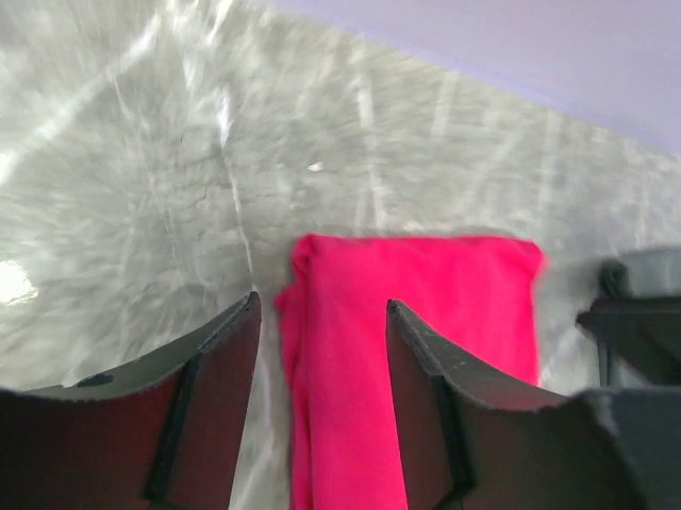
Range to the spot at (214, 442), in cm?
9.8

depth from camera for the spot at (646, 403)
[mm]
33

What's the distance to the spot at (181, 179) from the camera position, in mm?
216

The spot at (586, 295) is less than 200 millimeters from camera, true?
no

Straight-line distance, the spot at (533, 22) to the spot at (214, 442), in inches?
12.5

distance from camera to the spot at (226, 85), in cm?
23.0

